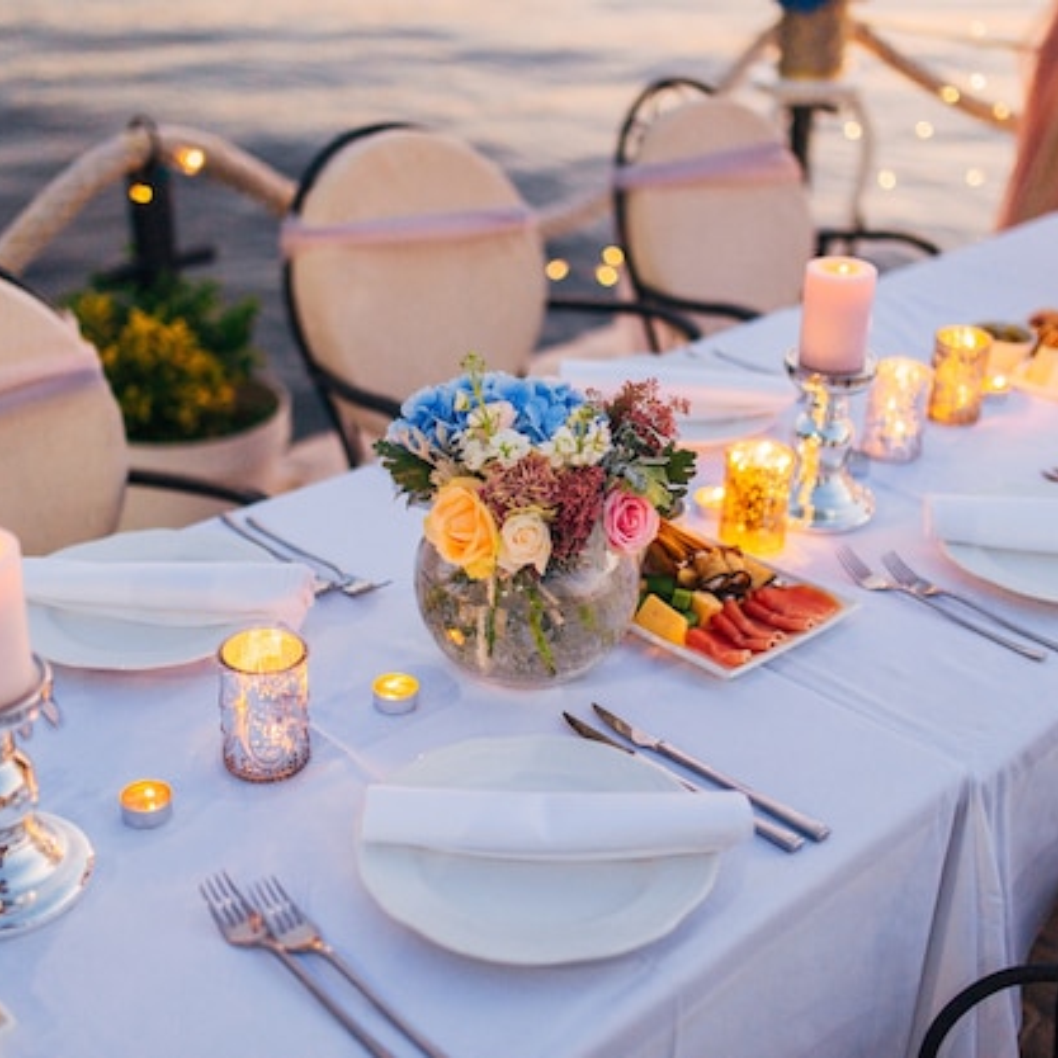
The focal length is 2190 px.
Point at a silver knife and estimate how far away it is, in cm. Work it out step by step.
Position in the image: (759, 823)
Edge pixels: (561, 714), (803, 846)
Span in pixels = √((803 − 561)² + (846 − 714)²) = 276 px
Real span ≈ 18.9 cm
Distance = focal length × real span ÷ span in pixels = 2190 × 18.9 ÷ 276 = 150.0 cm
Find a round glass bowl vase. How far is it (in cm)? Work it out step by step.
Position in the image: (529, 615)
Edge pixels: (422, 617), (635, 607)
Span in pixels = √((635 − 422)² + (617 − 607)²) = 213 px
Real span ≈ 15.9 cm
Distance = focal length × real span ÷ span in pixels = 2190 × 15.9 ÷ 213 = 163.5 cm
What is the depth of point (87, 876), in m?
1.47
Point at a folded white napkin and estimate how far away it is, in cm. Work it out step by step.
Position in the image: (551, 820)
Edge pixels: (364, 820), (749, 825)
Span in pixels = √((749 − 364)² + (825 − 820)²) = 385 px
Real span ≈ 25.7 cm
Distance = focal length × real span ÷ span in pixels = 2190 × 25.7 ÷ 385 = 146.2 cm
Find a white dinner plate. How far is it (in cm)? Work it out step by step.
Position in the image: (534, 886)
Edge pixels: (359, 848), (714, 881)
Span in pixels = √((714 − 359)² + (881 − 848)²) = 357 px
Real span ≈ 23.5 cm
Distance = focal length × real span ÷ span in pixels = 2190 × 23.5 ÷ 357 = 144.2 cm
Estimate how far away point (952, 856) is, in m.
1.61
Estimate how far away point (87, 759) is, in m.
1.59
